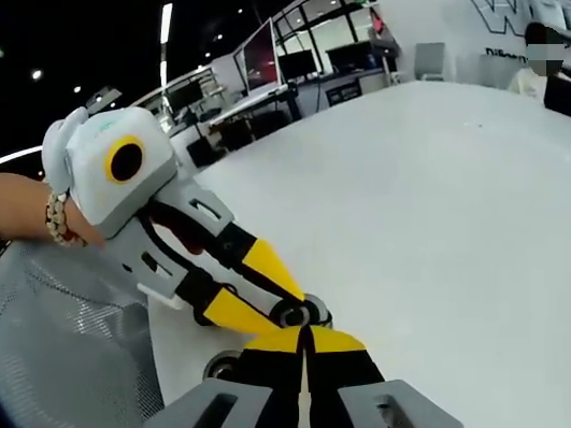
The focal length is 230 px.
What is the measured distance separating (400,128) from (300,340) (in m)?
0.422

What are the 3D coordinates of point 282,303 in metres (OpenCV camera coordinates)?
(-0.003, 0.061, 0.146)

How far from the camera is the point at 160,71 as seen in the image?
3632 millimetres

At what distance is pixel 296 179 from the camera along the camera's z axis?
33.2cm

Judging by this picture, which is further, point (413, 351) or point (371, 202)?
point (371, 202)

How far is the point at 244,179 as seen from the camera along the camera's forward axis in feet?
1.321

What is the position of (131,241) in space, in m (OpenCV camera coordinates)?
(-0.106, 0.019, 0.129)

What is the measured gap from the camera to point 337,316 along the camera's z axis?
0.145 m

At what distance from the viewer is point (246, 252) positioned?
0.488ft

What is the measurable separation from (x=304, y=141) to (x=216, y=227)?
1.210ft

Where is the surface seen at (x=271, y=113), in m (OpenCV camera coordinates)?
(-0.173, -1.122, 2.372)

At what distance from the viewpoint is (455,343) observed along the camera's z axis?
0.304 ft

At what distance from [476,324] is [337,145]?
0.358m

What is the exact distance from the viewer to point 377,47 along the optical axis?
1732 millimetres

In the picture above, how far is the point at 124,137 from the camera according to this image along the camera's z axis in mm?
101

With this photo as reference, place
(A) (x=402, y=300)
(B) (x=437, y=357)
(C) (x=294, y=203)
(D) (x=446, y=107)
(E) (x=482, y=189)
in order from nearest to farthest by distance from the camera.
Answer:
(B) (x=437, y=357) < (A) (x=402, y=300) < (E) (x=482, y=189) < (C) (x=294, y=203) < (D) (x=446, y=107)

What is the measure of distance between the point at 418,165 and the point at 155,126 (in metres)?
0.292

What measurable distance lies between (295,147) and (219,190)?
0.573ft

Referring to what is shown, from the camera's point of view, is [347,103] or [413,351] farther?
[347,103]

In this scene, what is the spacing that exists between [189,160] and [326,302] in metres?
3.913

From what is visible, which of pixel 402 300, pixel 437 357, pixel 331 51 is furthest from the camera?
pixel 331 51

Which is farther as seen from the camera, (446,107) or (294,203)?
(446,107)

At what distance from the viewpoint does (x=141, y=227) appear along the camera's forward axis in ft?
0.447
